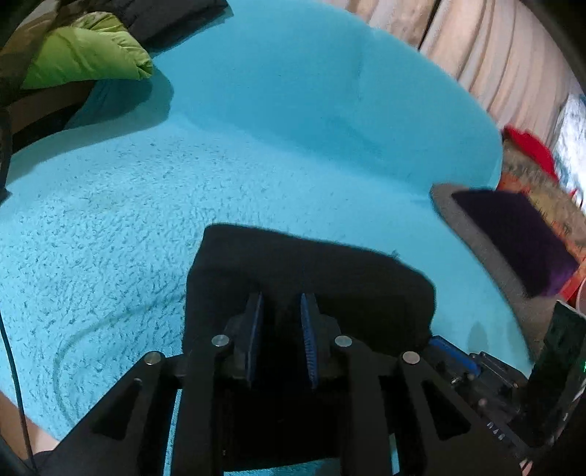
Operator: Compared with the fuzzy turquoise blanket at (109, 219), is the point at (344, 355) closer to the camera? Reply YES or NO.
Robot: YES.
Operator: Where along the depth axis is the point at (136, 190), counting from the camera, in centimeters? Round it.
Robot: 22cm.
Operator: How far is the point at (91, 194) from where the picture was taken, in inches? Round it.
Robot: 7in.
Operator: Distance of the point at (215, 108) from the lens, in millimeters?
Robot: 451mm.
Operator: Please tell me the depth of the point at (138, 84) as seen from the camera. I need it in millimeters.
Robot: 384mm.
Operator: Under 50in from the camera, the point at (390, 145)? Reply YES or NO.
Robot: YES.
